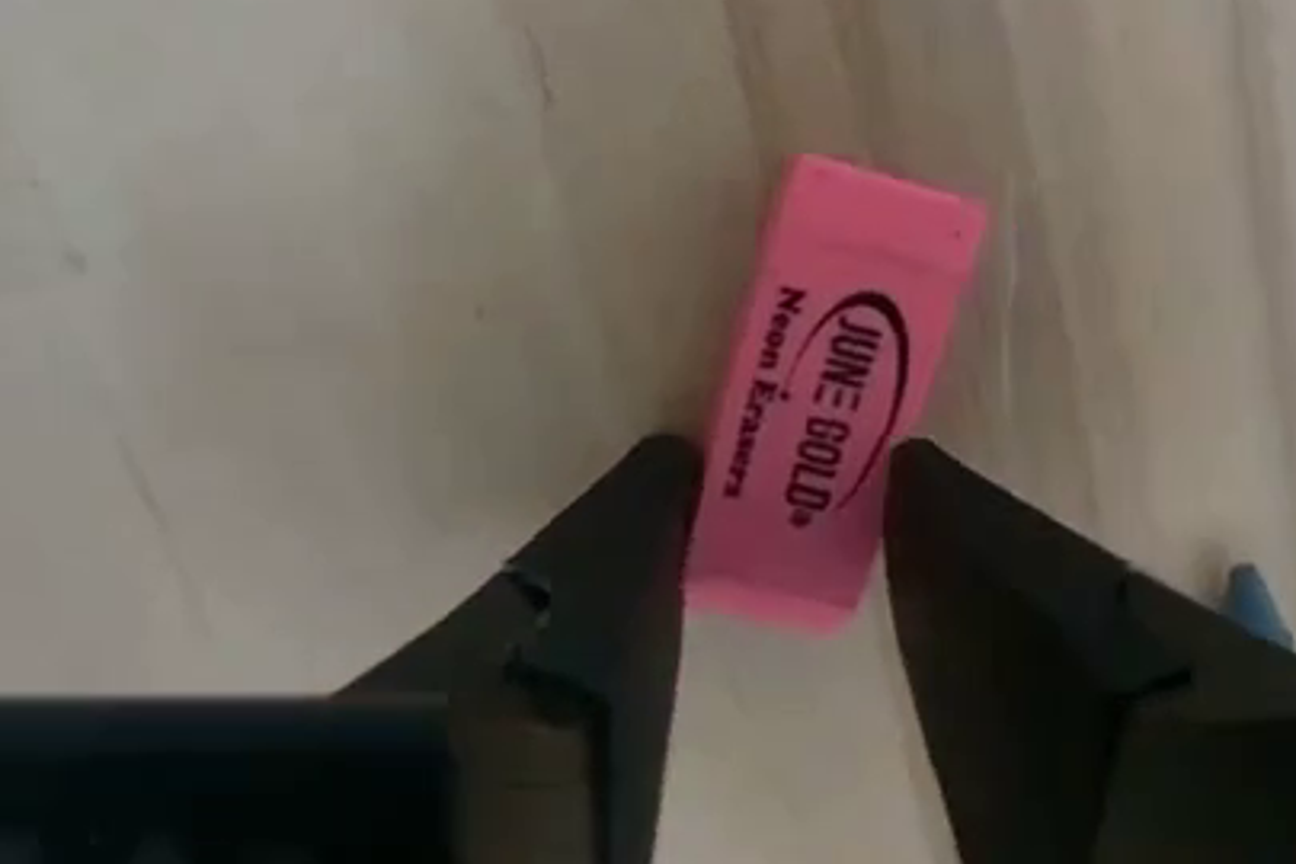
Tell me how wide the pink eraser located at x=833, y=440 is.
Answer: The breadth of the pink eraser located at x=833, y=440 is about 0.017 m.
